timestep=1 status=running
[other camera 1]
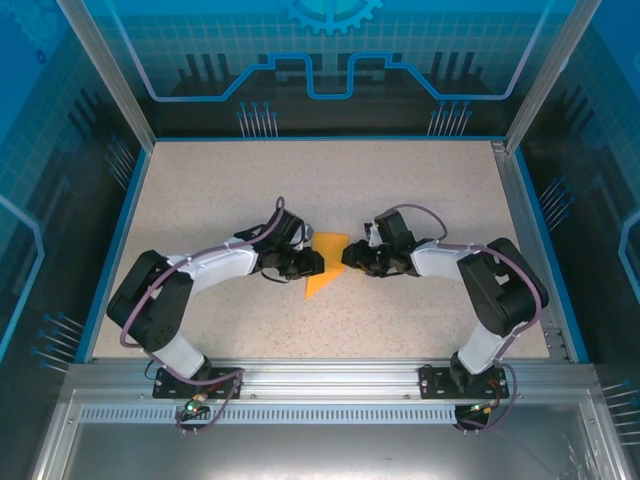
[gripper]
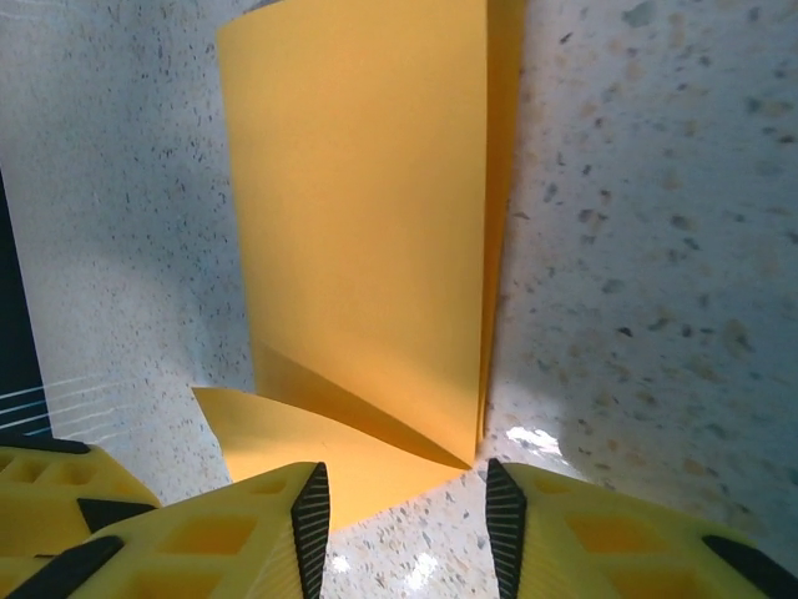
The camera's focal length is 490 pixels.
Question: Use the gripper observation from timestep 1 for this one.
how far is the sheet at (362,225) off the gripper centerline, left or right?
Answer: Compared with the fingertips, the sheet at (362,225) sits off to the side by 0.4 inches left.

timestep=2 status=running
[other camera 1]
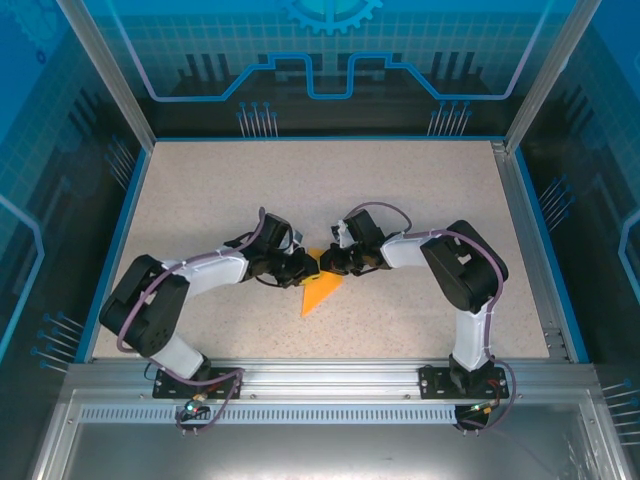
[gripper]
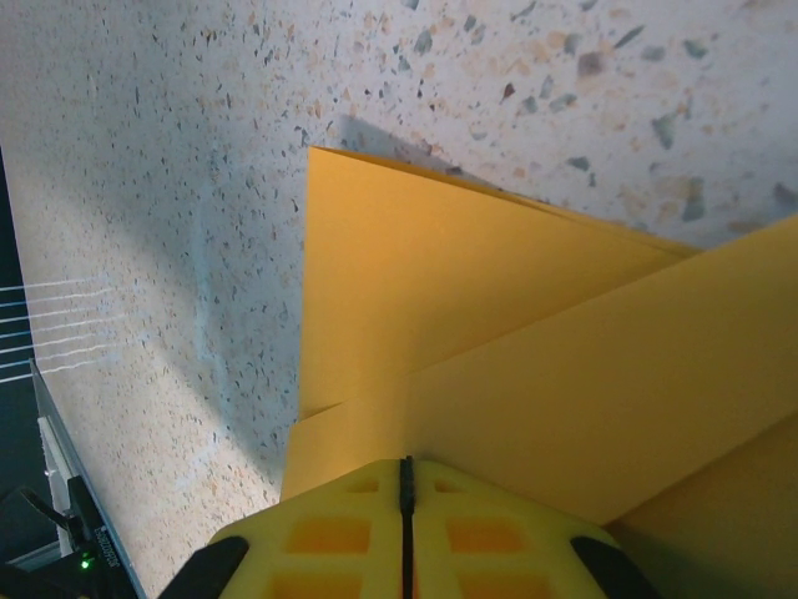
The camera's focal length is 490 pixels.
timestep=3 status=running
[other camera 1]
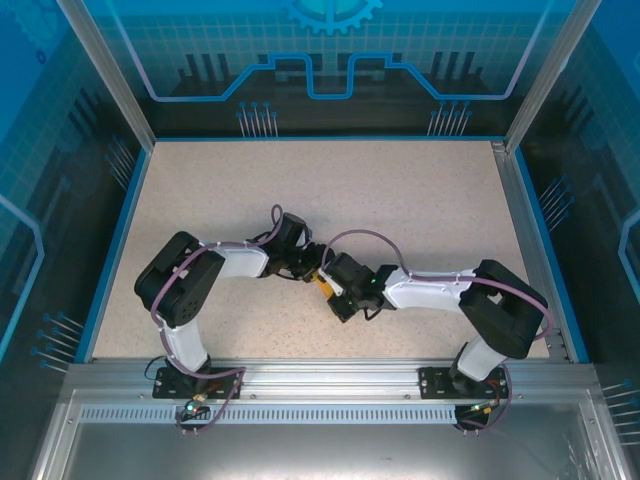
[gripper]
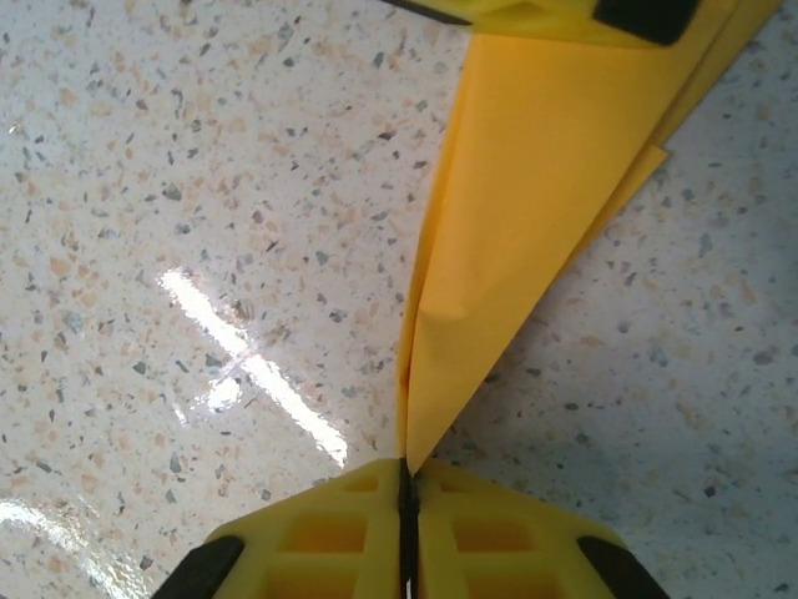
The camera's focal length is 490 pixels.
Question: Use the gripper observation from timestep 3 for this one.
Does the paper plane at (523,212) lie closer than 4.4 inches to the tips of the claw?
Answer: Yep

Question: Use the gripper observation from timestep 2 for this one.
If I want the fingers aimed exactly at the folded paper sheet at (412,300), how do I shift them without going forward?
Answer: Pointing the fingers straight at the folded paper sheet at (412,300) calls for a shift of 0.0 inches right and 1.4 inches up.

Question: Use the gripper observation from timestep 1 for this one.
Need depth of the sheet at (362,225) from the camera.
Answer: The sheet at (362,225) appears at a camera distance of 4.8 inches.

